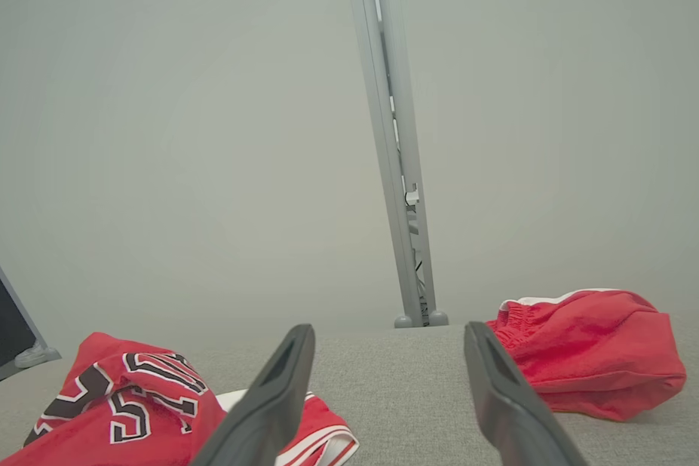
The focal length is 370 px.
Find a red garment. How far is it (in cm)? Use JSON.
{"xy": [587, 340], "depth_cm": 28.8}
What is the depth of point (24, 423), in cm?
38.9
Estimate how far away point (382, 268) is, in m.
0.720
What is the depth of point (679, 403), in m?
0.273
